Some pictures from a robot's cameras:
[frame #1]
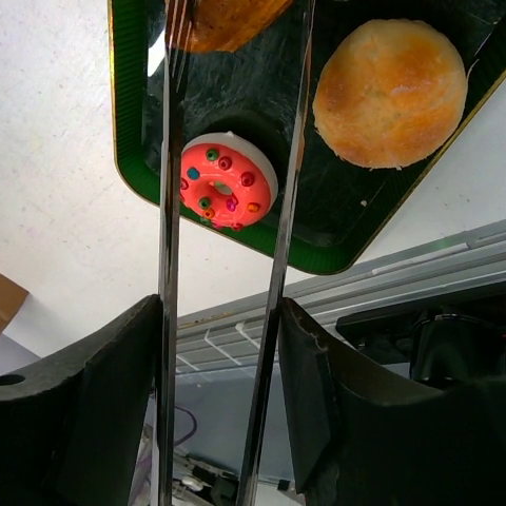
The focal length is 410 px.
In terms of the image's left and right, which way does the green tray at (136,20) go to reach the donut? right
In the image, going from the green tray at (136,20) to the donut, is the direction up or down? down
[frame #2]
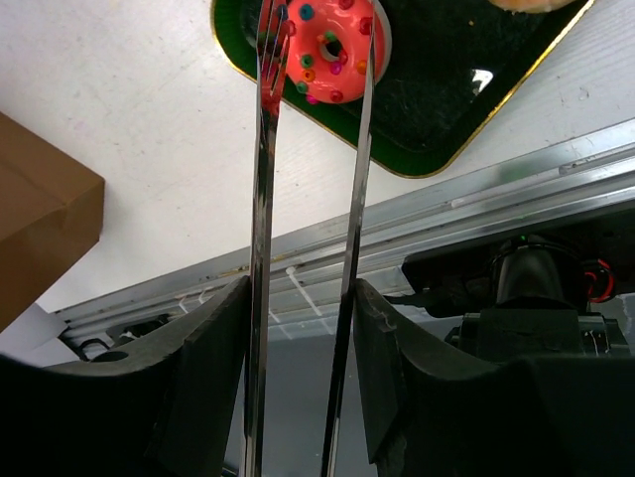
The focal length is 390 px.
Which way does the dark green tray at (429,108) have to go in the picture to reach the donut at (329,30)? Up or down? up
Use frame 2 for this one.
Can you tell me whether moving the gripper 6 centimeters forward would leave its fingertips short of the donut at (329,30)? Yes.
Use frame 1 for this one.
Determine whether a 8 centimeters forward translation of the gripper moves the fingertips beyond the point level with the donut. No.
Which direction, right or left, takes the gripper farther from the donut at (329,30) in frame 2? left
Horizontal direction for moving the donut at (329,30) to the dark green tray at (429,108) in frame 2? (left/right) right
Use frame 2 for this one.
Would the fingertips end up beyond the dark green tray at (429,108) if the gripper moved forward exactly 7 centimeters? No.
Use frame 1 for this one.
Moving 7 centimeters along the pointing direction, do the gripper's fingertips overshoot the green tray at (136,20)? No.
